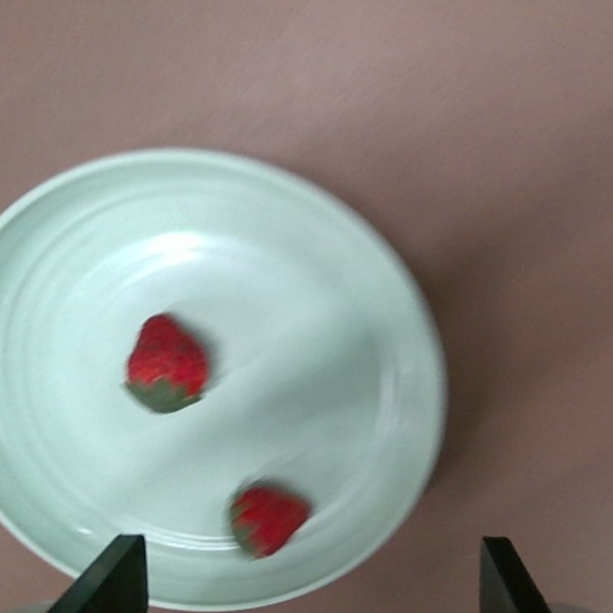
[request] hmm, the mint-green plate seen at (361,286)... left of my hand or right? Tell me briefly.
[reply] Right.
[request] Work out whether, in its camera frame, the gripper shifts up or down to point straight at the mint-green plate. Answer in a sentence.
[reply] Shift up, then it points at the mint-green plate.
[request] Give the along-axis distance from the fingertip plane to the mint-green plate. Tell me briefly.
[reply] Roughly 6.5 centimetres.
